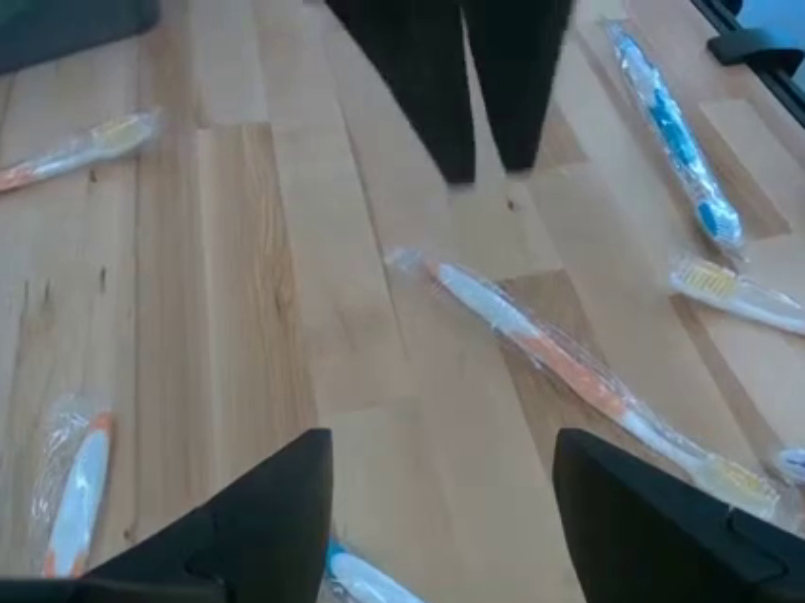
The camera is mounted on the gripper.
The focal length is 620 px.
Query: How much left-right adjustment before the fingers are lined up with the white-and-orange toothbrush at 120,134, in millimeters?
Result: Approximately 167 mm left.
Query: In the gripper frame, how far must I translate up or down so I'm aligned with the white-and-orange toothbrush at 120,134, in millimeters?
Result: Shift 51 mm up.
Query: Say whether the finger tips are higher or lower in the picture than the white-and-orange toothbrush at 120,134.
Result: The finger tips are lower in the picture.
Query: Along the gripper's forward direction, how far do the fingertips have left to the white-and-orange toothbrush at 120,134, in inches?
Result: About 11 in along the axis.
